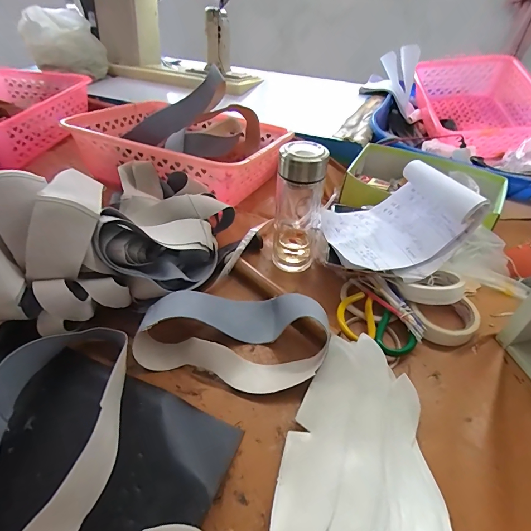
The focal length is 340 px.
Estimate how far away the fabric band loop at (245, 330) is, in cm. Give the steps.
Opposite edges: (133, 340), (327, 346)
Actual size ≈ 24.8 cm
Apparent size = √((327 - 133)² + (346 - 340)²) = 194 px
Depth = focal length · actual size / apparent size = 340 · 24.8 / 194 = 43.5 cm
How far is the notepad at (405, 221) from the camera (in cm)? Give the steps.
Opposite edges: (342, 264), (473, 190)
Actual size ≈ 22.8 cm
Apparent size = √((473 - 342)² + (264 - 190)²) = 150 px
Depth = focal length · actual size / apparent size = 340 · 22.8 / 150 = 51.7 cm
